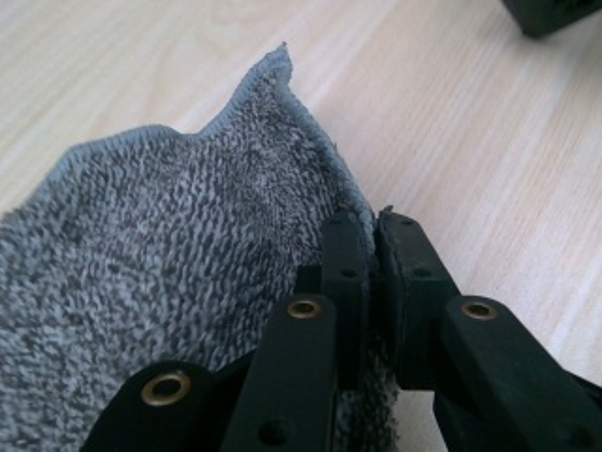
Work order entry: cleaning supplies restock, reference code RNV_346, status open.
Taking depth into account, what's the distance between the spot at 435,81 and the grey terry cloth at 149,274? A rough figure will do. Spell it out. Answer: thirteen centimetres
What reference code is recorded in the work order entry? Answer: The recorded reference code is RNV_346.
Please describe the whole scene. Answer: A fuzzy, speckled grey cloth with a blue-grey stitched edge lies on a pale surface with a wood-grain pattern. Two black gripper fingers with brass-coloured fittings extend from the bottom of the view and hold the cloth near its border. Part of another dark object is visible in the upper right corner.
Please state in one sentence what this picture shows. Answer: A black robotic gripper is pinching the edge of a speckled grey cloth on a light wood-grain surface.
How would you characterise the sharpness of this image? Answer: Somewhat soft and slightly grainy.
